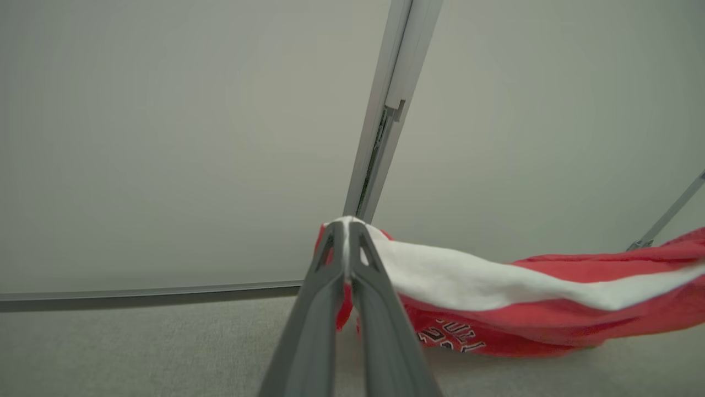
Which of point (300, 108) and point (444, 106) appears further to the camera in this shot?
point (444, 106)

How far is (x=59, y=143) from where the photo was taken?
31.4 centimetres

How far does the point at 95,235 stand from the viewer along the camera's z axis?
392 mm

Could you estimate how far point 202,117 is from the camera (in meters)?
0.339

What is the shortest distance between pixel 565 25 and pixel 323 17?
37.1 centimetres

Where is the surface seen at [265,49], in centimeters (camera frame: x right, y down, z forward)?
(-9.9, -18.9, 31.4)

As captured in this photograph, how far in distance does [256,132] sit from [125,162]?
0.173 metres

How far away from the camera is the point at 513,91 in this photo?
0.426 metres

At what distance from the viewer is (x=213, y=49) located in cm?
30.2

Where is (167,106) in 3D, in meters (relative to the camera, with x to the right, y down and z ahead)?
(-0.220, -0.126, 0.322)

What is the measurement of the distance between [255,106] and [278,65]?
5.7 centimetres

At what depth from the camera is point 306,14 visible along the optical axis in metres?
0.303

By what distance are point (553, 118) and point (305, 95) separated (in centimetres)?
43.9

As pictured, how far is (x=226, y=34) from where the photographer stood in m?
0.297

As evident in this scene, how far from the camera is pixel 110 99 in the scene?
303mm

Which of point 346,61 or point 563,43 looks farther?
point 563,43

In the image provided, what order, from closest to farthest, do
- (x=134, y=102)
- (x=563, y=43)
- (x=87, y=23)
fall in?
1. (x=87, y=23)
2. (x=134, y=102)
3. (x=563, y=43)

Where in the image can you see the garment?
(495, 286)

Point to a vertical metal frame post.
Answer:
(385, 110)
